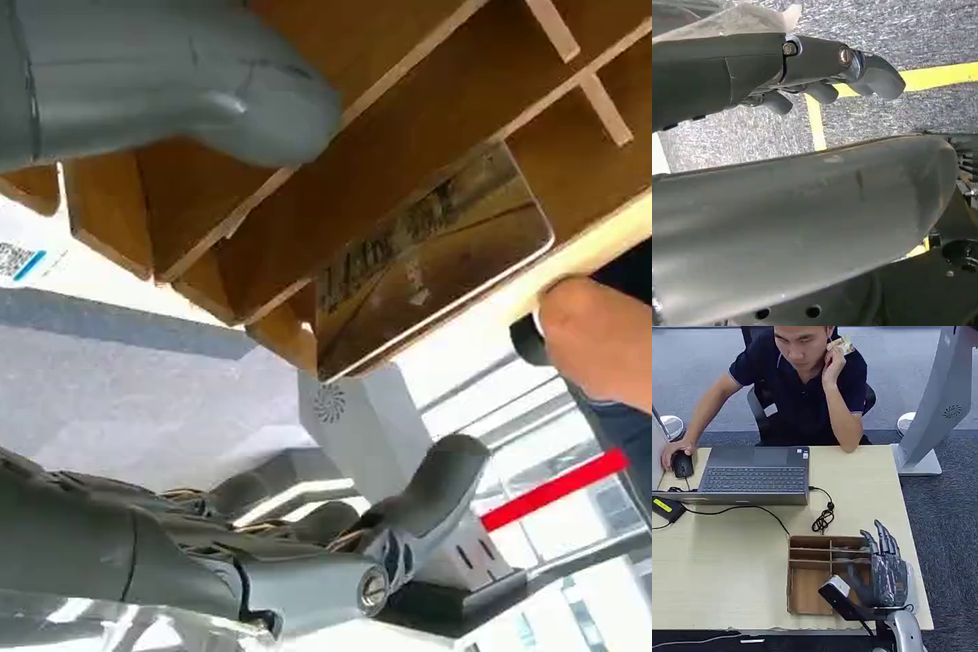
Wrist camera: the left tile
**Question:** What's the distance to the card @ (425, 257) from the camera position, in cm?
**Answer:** about 12.7 cm

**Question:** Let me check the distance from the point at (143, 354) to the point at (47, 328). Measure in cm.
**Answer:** about 34.8 cm

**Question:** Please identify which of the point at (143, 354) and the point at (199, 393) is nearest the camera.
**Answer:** the point at (143, 354)

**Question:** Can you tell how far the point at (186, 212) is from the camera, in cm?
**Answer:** about 15.0 cm

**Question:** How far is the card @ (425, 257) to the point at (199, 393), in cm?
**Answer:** about 240.9 cm

